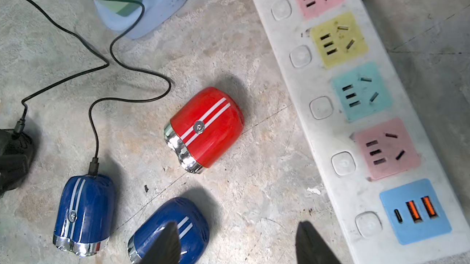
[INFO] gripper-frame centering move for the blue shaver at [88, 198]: 14.6 centimetres left, then 10.5 centimetres down
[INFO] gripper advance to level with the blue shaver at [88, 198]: 11.2 centimetres
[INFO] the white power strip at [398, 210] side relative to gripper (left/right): right
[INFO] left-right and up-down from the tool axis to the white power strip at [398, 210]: 11.6 centimetres right, then 5.7 centimetres down
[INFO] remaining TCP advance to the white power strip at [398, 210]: 6.0 centimetres
